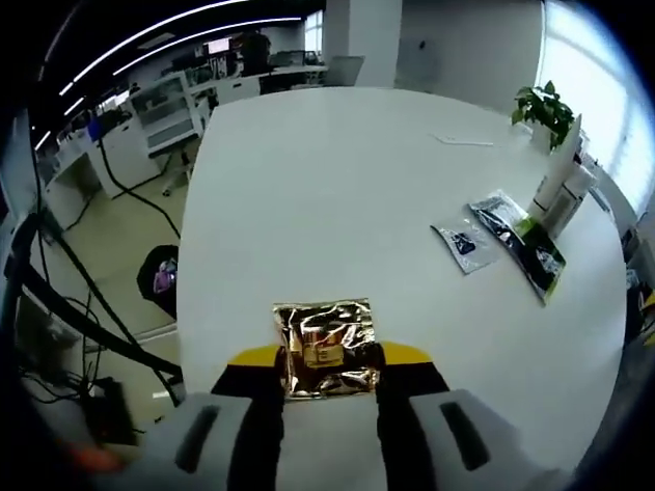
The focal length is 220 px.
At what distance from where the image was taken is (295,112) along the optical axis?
446mm

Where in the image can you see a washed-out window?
(592, 69)

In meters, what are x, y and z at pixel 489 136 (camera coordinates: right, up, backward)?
(0.486, 0.330, -0.463)

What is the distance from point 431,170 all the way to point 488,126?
2.119ft

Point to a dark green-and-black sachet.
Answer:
[523,244]

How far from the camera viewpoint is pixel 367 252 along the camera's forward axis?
0.595 feet

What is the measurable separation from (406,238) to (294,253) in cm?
10.2

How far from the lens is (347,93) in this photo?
61.3 cm

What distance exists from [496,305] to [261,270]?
0.205 m

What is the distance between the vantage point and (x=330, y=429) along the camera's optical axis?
0.315 feet

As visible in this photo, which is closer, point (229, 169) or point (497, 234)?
point (497, 234)

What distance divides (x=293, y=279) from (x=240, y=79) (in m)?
2.093

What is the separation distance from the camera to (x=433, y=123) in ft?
1.467

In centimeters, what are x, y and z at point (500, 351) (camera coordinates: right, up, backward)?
(13.8, -8.4, -11.8)

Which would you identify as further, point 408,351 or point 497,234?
point 497,234

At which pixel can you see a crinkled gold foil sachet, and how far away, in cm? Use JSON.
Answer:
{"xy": [325, 347], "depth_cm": 12.5}

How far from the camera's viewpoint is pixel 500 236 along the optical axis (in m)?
0.188

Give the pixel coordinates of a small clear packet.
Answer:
(465, 244)

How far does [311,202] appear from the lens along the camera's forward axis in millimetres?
222

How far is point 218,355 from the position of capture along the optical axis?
0.403 ft

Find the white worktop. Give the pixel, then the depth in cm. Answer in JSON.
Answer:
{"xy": [338, 194], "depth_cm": 23.1}

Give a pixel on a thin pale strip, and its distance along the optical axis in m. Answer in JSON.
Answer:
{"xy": [474, 143], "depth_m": 0.384}

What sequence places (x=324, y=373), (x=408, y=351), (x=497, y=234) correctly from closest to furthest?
(x=408, y=351) < (x=324, y=373) < (x=497, y=234)
